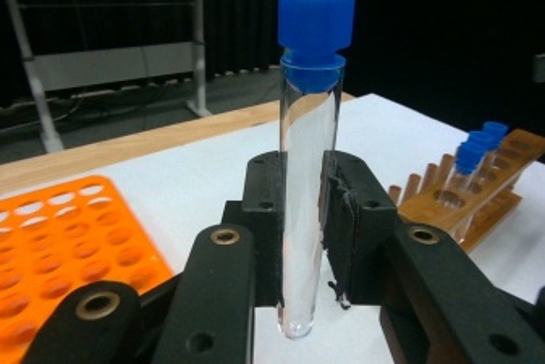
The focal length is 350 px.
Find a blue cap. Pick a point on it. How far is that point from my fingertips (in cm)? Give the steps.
Where the fingertips would meet: at (300, 193), depth ≈ 11.4 cm
Blue cap: at (471, 152), depth ≈ 23.4 cm
Forward = object depth − fingertip depth = 23.4 − 11.4 = 12.0 cm
Right of the fingertips ≈ 12.5 cm
Down from the fingertips ≈ -1.9 cm
Total distance = √(forward² + right² + down²) = √(12.0² + 12.5² + (-1.9)²) = 17.4 cm
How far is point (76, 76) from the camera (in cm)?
155.9
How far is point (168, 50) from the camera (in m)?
1.756
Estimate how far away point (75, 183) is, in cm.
29.3
